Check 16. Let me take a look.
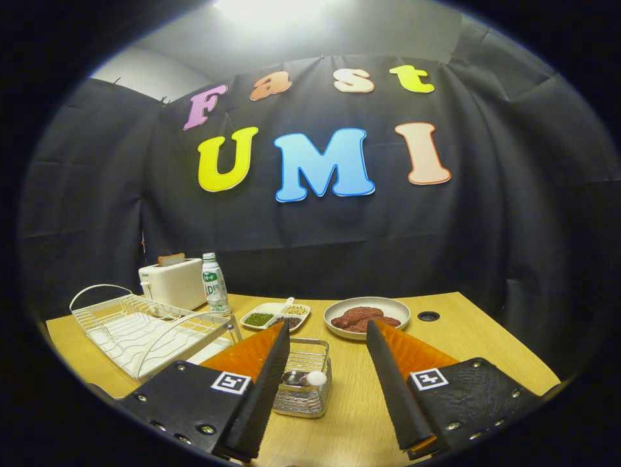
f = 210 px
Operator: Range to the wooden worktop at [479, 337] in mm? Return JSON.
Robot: {"answer_mm": 258}
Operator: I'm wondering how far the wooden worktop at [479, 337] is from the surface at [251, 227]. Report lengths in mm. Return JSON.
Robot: {"answer_mm": 772}
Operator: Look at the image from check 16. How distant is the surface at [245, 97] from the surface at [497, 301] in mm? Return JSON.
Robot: {"answer_mm": 1467}
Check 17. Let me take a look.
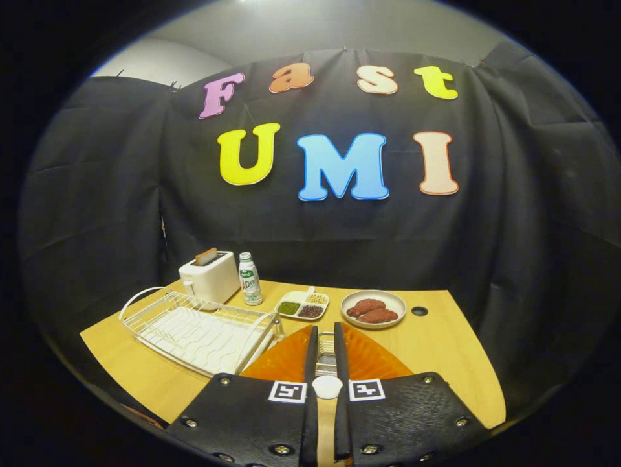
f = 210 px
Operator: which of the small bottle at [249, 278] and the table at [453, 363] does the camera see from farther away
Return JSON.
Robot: {"answer": "small bottle"}
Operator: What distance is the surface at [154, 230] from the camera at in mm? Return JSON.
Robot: {"answer_mm": 902}
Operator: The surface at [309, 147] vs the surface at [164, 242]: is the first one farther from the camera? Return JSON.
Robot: {"answer": false}
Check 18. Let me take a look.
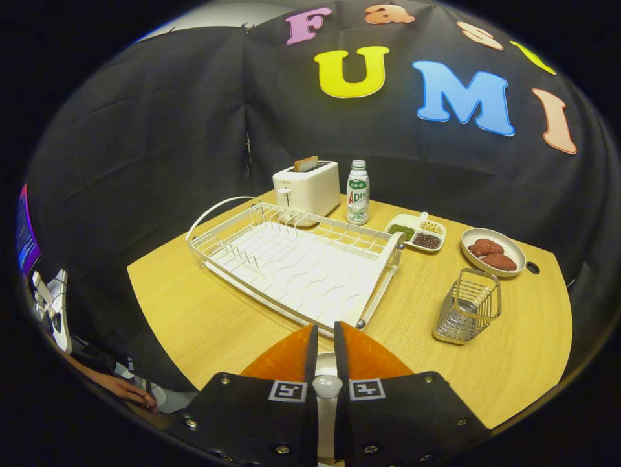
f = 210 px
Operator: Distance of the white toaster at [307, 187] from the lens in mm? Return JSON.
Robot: {"answer_mm": 511}
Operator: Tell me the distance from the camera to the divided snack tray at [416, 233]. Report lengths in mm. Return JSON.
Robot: {"answer_mm": 503}
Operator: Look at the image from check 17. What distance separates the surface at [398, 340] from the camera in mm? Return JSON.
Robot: {"answer_mm": 436}
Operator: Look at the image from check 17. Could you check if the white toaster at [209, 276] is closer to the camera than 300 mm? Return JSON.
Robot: {"answer": false}
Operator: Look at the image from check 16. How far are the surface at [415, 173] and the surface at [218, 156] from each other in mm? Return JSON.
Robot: {"answer_mm": 774}
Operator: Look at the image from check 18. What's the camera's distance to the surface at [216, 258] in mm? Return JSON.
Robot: {"answer_mm": 461}
